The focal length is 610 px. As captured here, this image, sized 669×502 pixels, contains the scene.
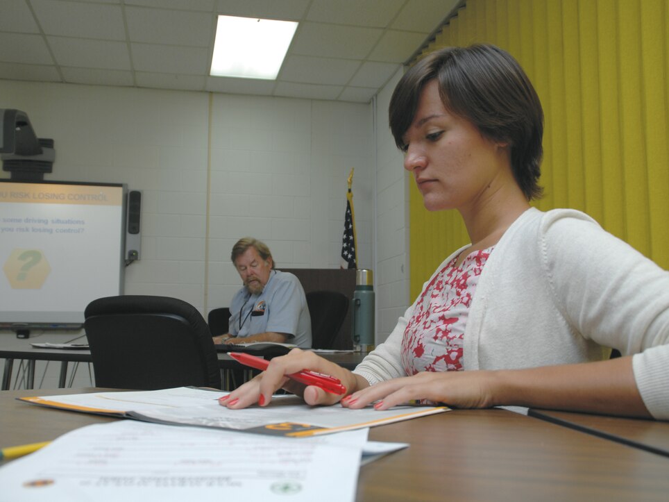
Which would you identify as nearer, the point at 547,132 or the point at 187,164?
the point at 547,132

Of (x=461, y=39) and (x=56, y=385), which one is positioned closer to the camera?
(x=461, y=39)

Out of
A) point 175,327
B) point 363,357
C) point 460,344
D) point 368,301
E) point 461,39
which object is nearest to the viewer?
point 460,344

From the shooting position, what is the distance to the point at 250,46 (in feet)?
14.9

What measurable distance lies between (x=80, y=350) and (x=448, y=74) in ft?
6.57

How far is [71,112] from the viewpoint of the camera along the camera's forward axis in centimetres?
510

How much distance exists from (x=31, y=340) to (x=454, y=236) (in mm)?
3385

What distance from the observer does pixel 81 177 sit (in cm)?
505

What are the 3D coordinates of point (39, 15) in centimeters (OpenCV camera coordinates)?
(-196, -156, 401)

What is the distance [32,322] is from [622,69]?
14.6ft

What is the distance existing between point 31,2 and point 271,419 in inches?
163

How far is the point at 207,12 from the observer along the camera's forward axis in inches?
157

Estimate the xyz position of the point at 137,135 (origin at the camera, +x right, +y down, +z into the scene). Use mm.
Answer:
(-1685, -986, 5201)

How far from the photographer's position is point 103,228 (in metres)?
4.99

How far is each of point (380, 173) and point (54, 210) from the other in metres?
2.74

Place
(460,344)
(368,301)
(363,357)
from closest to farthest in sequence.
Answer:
1. (460,344)
2. (363,357)
3. (368,301)

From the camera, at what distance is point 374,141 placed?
549cm

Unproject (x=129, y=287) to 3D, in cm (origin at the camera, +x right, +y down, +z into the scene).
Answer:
(-171, 31, 507)

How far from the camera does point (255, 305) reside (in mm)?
4162

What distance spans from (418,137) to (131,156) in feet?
14.6

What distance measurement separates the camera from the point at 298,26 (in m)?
4.19

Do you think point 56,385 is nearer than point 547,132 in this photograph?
No

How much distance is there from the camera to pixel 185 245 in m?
5.19
